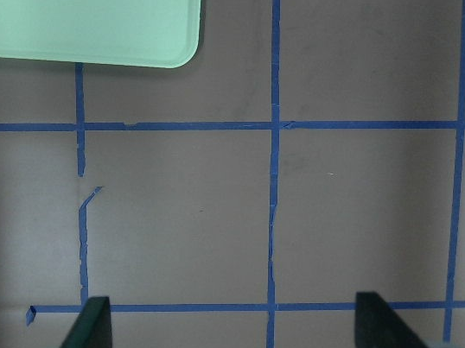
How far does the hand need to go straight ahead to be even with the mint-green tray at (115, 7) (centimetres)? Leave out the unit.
33.5
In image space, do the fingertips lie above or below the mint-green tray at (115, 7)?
below
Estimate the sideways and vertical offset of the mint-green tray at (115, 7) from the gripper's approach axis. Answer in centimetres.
left: 11.5 and up: 20.3
